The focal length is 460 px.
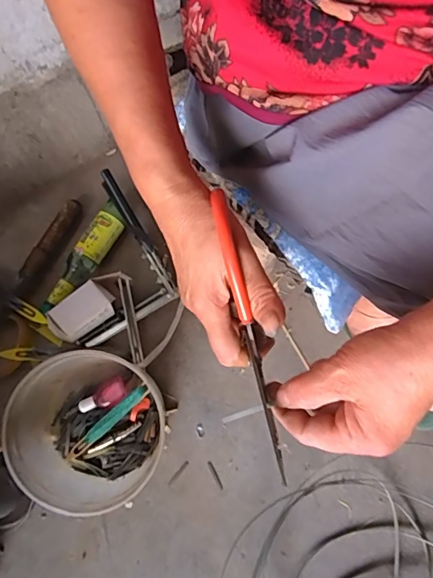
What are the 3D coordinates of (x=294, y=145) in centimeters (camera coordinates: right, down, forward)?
(5.5, -10.1, 32.5)

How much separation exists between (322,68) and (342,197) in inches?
3.40

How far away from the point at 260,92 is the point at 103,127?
394mm

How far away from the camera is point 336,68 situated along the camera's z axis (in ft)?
0.948

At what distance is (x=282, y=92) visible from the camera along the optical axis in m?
0.325

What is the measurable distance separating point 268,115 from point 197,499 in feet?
1.467

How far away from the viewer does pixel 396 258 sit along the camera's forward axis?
1.026 ft

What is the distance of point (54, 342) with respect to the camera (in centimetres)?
61.7

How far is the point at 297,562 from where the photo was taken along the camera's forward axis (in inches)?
21.23

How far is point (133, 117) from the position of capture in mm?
314

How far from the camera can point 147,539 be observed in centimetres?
55.0

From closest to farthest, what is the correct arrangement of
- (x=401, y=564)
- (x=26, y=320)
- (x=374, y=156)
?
(x=374, y=156) → (x=401, y=564) → (x=26, y=320)

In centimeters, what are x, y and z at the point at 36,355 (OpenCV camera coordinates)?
(-22.5, 8.3, 58.1)

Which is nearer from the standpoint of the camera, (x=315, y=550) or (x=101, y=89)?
(x=101, y=89)

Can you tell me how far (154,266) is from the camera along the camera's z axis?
1.971 feet

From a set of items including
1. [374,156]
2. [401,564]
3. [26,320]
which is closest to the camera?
[374,156]

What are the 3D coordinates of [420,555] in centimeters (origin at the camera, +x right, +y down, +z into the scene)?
(23.8, 31.1, 54.2)

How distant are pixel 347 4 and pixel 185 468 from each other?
1.661 feet

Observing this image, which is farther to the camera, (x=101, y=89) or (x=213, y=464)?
(x=213, y=464)

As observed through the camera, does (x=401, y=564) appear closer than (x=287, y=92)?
No

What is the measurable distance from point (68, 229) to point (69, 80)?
19.2 centimetres

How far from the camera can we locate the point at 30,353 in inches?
23.02

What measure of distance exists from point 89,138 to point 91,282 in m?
0.226
